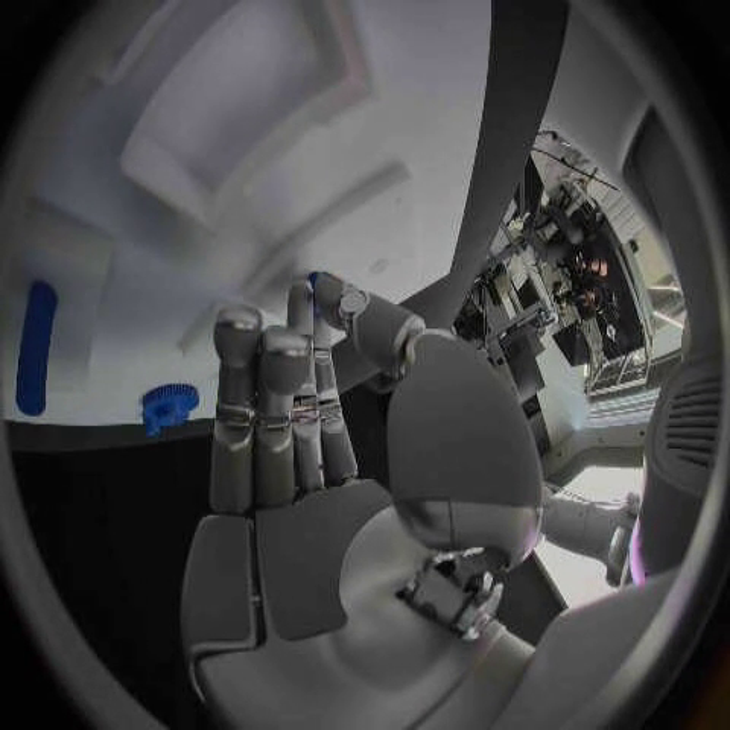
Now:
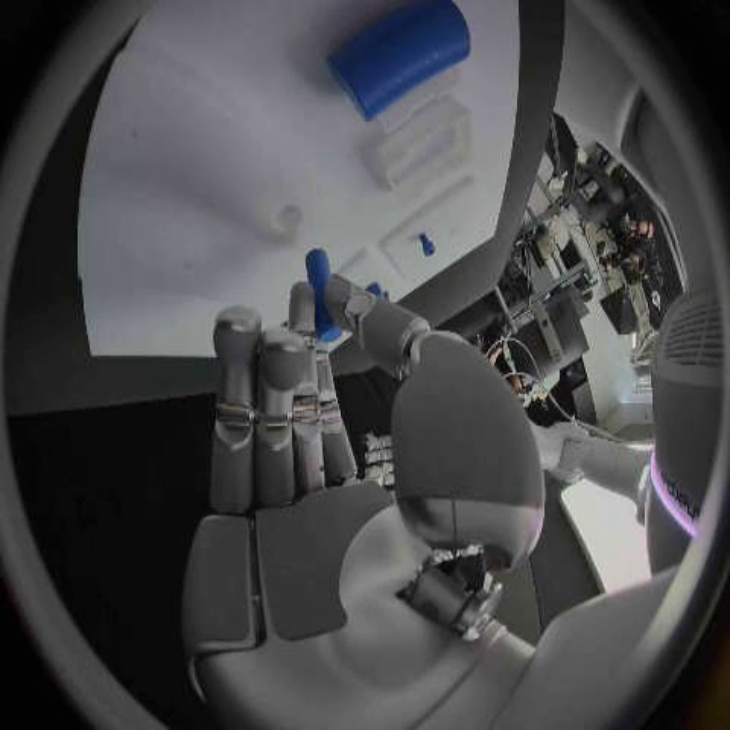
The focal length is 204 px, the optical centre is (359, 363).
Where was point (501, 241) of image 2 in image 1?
[459, 276]
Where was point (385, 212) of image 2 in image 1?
[229, 239]
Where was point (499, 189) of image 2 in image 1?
[458, 204]
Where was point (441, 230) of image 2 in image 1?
[359, 266]
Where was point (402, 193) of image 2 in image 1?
[251, 201]
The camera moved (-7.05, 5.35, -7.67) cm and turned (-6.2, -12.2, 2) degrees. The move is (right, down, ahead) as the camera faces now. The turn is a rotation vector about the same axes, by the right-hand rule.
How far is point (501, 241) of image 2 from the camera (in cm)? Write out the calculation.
In image 1: (459, 276)
Lens distortion: too large to triangulate
Depth by eye ≈ 30.5 cm
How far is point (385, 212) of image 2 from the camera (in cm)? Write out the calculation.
In image 1: (229, 239)
Lens distortion: too large to triangulate
Depth by eye ≈ 16.3 cm
